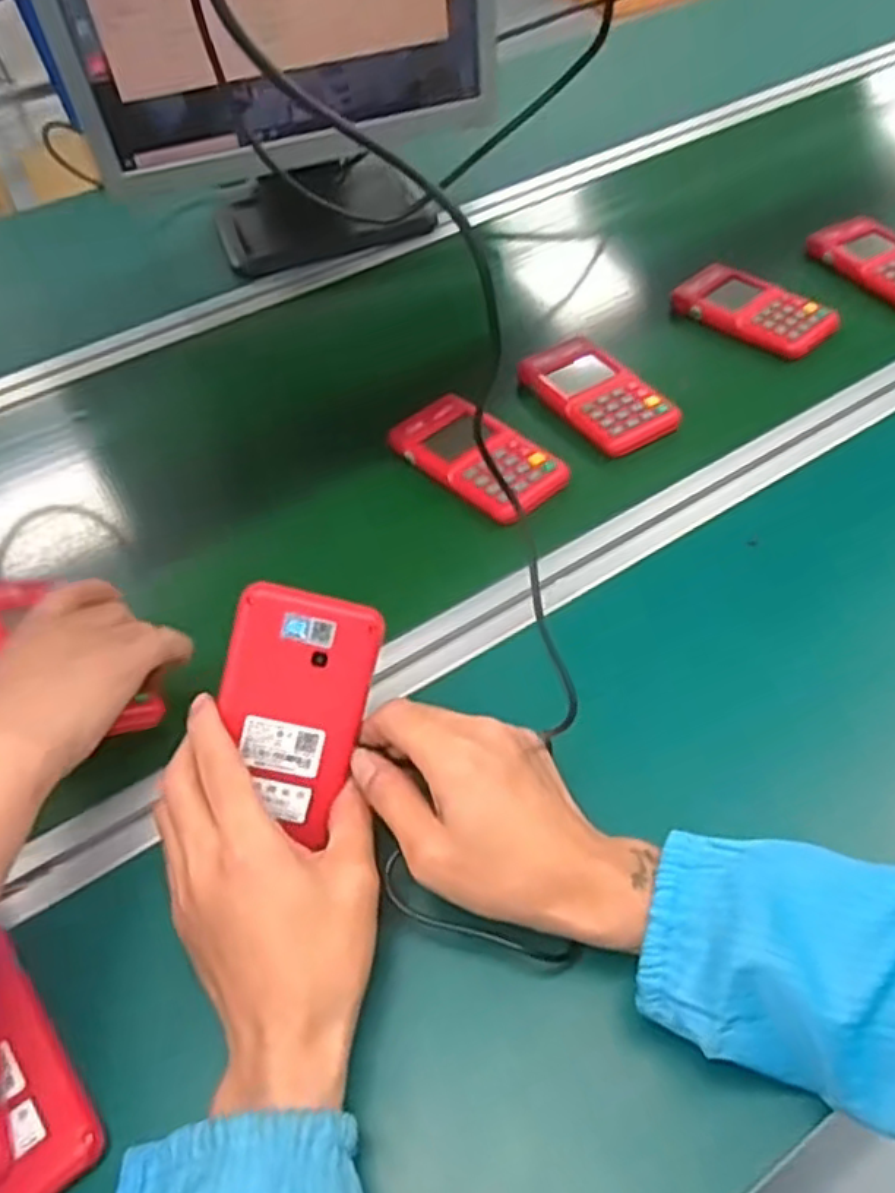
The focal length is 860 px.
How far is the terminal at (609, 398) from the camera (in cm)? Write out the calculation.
Opposite edges: (542, 351), (653, 442)
Actual size ~ 11.2 cm
Apparent size = sqrt((653 - 542)**2 + (442 - 351)**2) = 144 px
Distance = focal length * actual size / apparent size = 860 * 11.2 / 144 = 66.9 cm
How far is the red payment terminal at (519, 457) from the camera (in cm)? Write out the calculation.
Opposite edges: (412, 414), (545, 502)
Actual size ~ 11.7 cm
Apparent size = sqrt((545 - 412)**2 + (502 - 414)**2) = 159 px
Distance = focal length * actual size / apparent size = 860 * 11.7 / 159 = 63.3 cm
